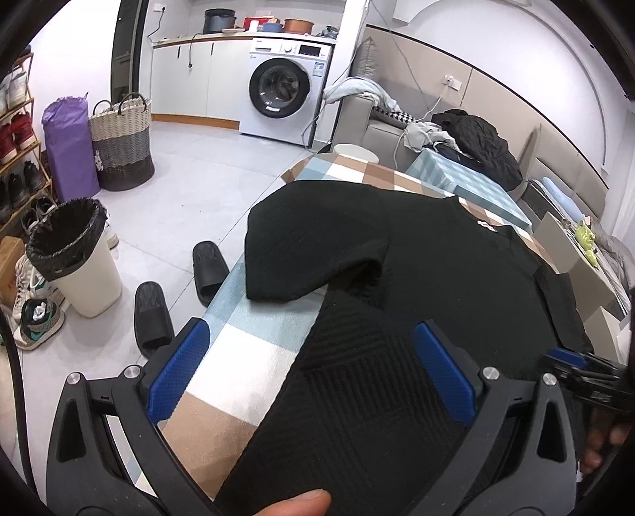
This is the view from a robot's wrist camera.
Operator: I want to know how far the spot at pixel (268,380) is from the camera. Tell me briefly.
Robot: The spot at pixel (268,380) lies at roughly 18.7 cm from the camera.
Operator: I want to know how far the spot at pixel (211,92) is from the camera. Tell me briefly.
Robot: The spot at pixel (211,92) lies at roughly 189.4 cm from the camera.
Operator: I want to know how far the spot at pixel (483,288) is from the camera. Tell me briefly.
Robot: The spot at pixel (483,288) lies at roughly 32.1 cm from the camera.
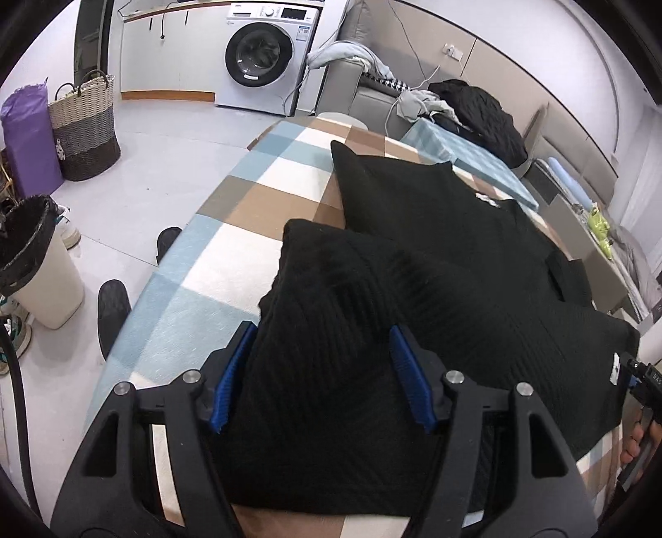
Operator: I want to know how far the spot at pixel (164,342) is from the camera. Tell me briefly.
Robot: The spot at pixel (164,342) lies at roughly 13.0 cm from the camera.
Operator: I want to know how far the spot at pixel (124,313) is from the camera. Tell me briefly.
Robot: The spot at pixel (124,313) lies at roughly 56.1 cm from the camera.
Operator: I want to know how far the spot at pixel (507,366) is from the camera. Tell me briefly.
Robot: The spot at pixel (507,366) lies at roughly 13.2 cm from the camera.
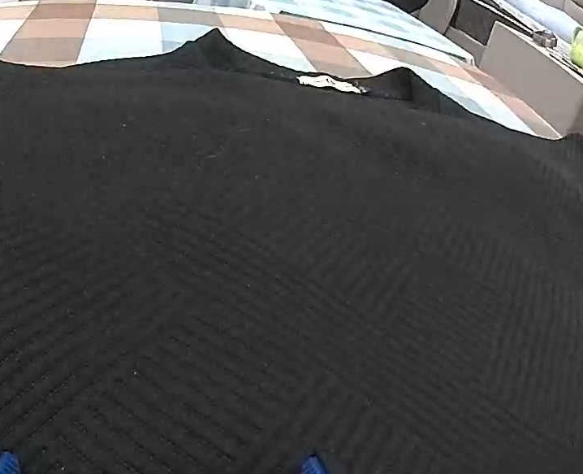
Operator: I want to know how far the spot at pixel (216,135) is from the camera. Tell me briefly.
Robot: The spot at pixel (216,135) lies at roughly 27.6 cm from the camera.
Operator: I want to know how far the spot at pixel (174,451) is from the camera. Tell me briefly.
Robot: The spot at pixel (174,451) lies at roughly 12.6 cm from the camera.
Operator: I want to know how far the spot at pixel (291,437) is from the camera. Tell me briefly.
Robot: The spot at pixel (291,437) lies at roughly 14.3 cm from the camera.
